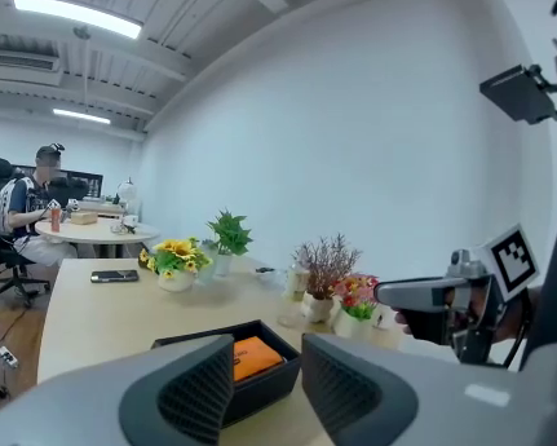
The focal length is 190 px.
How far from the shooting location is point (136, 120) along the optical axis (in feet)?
13.718

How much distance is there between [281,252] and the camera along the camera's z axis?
3.892ft

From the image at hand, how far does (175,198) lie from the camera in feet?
7.785

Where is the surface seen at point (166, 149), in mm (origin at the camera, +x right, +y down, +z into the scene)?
(-1821, -1249, 2857)

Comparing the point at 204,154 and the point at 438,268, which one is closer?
the point at 438,268

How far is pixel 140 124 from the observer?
14.004ft

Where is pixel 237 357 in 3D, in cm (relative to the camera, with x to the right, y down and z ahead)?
(-6.0, 19.8, 24.3)

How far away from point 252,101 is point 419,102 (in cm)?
126.9

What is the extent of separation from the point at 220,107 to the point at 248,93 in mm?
454

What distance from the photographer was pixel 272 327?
49.8 centimetres

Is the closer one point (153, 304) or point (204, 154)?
point (153, 304)

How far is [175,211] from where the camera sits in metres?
2.338

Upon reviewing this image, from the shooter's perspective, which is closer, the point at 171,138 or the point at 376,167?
the point at 376,167

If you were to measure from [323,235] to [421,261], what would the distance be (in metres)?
0.487

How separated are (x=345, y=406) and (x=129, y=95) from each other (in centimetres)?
502.1

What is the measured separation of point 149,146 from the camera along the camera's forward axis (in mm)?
3627

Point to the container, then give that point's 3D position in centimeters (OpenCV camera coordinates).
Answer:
(243, 334), at (-6.6, 21.4, 33.5)

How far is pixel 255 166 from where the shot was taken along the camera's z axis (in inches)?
56.33
